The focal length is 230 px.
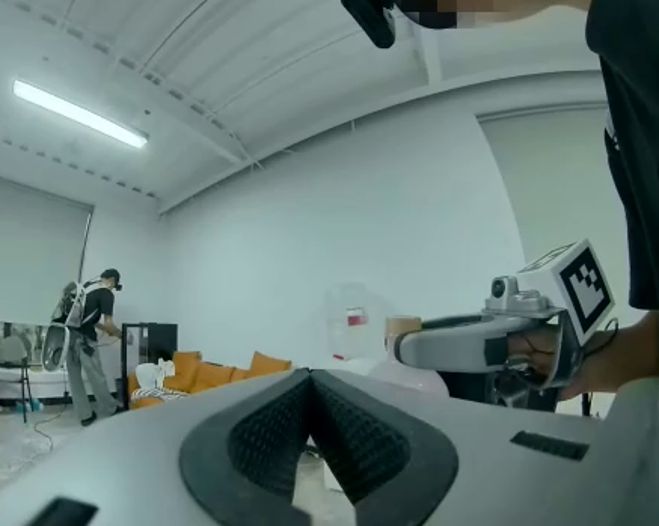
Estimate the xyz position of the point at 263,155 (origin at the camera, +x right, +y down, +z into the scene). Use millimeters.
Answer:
(-718, -1190, 2315)

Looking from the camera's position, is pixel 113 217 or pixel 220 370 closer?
pixel 220 370

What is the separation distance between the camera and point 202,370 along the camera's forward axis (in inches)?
81.86

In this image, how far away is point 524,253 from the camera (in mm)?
1296

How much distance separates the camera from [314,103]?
1.955 meters

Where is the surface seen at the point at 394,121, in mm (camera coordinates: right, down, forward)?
(609, -1300, 1881)

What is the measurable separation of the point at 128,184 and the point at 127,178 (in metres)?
0.191

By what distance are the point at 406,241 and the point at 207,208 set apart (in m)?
2.608

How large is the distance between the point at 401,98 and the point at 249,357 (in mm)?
2795

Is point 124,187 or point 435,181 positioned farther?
point 124,187

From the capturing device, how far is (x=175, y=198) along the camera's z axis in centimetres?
303.1

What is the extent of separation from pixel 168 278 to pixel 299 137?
279.5 cm

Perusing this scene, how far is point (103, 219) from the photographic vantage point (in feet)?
8.024

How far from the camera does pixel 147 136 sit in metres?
1.536

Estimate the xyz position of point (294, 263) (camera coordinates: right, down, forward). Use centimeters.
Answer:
(-31.3, 0.0, 204.1)

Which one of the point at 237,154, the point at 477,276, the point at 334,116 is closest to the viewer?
the point at 477,276

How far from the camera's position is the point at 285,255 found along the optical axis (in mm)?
2104

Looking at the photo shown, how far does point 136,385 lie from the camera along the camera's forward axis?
1887mm

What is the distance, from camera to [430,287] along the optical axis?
1.529 m

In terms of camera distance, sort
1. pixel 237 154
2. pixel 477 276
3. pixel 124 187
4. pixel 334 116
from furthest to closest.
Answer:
pixel 124 187
pixel 237 154
pixel 334 116
pixel 477 276

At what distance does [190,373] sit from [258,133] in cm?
277.5

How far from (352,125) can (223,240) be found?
1901 mm
